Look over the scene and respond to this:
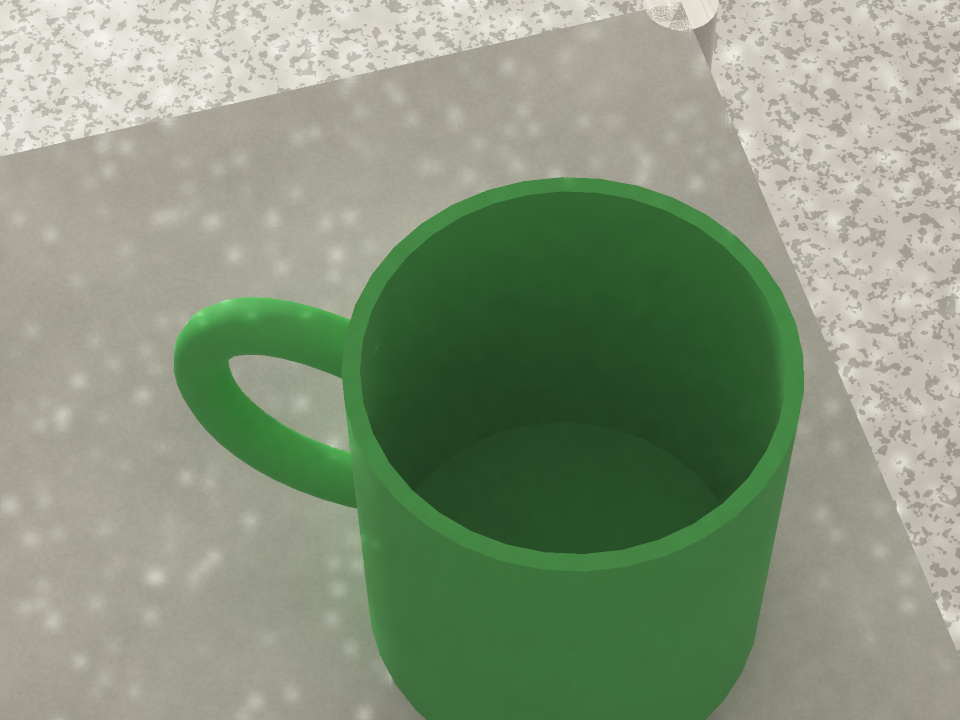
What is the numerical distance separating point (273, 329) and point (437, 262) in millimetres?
31

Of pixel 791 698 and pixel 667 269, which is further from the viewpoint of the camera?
pixel 791 698

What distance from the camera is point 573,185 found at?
406 millimetres

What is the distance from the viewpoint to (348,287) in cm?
49.4

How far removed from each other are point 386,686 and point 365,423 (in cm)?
8.2

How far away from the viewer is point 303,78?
1345mm

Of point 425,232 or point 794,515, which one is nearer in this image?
point 425,232

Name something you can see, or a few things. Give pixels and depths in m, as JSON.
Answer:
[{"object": "mug", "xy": [542, 438], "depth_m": 0.469}]

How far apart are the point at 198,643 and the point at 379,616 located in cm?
4.1

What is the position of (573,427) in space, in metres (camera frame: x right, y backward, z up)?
(0.019, -0.470, -0.013)

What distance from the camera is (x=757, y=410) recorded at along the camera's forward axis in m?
0.417

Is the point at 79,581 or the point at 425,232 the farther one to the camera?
the point at 79,581

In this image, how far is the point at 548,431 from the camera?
0.470 m

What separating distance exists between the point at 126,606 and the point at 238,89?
910 millimetres

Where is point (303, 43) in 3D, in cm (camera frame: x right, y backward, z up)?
(-10.1, -135.8, 18.1)

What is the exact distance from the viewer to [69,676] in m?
0.448

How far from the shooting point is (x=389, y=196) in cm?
50.6

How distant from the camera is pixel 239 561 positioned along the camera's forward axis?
1.510 feet
